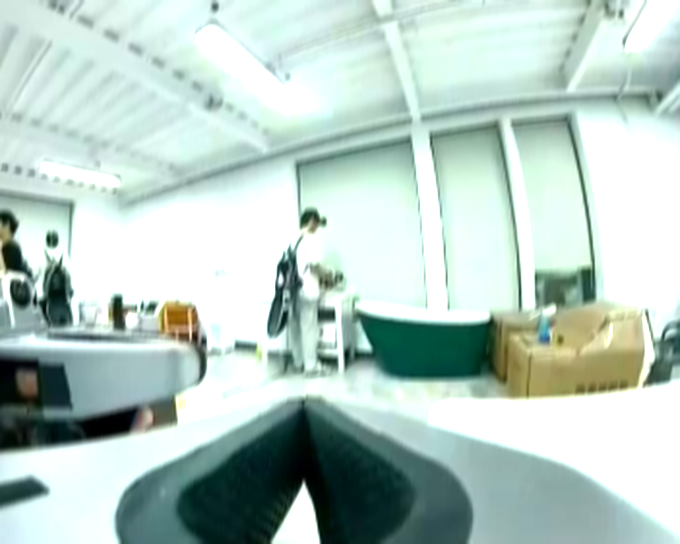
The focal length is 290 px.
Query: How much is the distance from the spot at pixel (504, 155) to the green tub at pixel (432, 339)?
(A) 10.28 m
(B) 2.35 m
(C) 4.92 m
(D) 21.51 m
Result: (B)
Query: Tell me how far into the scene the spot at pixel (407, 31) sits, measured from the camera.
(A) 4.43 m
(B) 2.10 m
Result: (B)
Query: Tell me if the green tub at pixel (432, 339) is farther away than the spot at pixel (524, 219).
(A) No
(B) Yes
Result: (A)
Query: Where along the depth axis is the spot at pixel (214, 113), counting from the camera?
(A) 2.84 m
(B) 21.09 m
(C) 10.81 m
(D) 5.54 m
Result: (A)
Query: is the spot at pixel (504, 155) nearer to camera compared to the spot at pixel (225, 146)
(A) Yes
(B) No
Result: (A)
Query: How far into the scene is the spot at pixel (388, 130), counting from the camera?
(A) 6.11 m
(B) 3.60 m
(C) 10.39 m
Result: (B)
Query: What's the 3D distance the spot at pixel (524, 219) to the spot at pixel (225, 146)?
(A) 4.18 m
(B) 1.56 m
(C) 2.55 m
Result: (A)
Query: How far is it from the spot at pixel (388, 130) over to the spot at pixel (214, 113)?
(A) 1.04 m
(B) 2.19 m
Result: (B)
